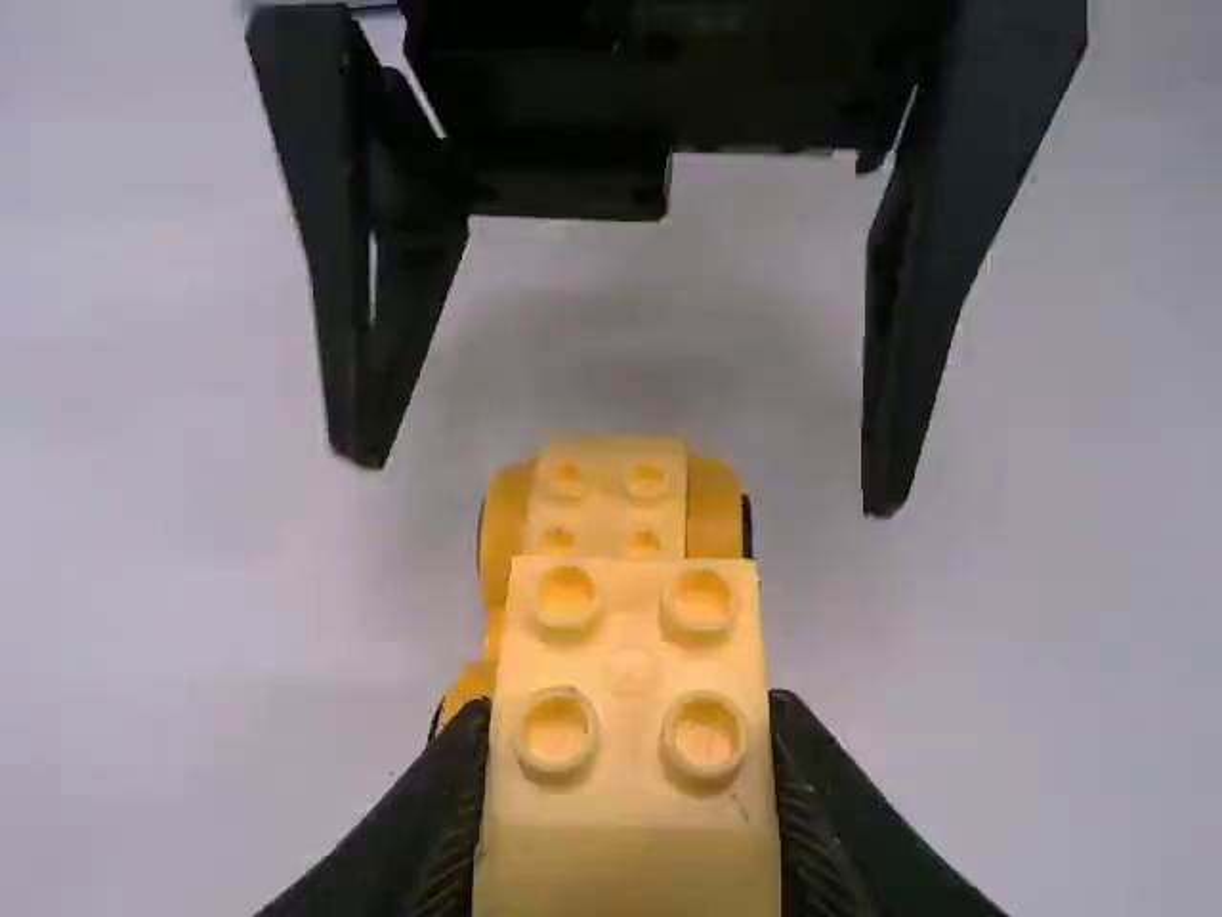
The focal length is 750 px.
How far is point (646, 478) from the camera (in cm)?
13.3
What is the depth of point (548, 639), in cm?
8.9
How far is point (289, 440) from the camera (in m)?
0.217
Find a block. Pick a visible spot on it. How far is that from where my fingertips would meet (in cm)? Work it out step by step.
Where the fingertips would meet: pixel (631, 736), depth ~ 9.5 cm
Block: pixel (631, 801), depth ~ 7.9 cm
Ahead = object depth - fingertip depth = 7.9 - 9.5 = -1.6 cm
Right of the fingertips ~ 0.0 cm
Down from the fingertips ~ 0.1 cm
Distance = sqrt(ahead**2 + right**2 + down**2) = sqrt((-1.6)**2 + 0.0**2 + 0.1**2) = 1.6 cm
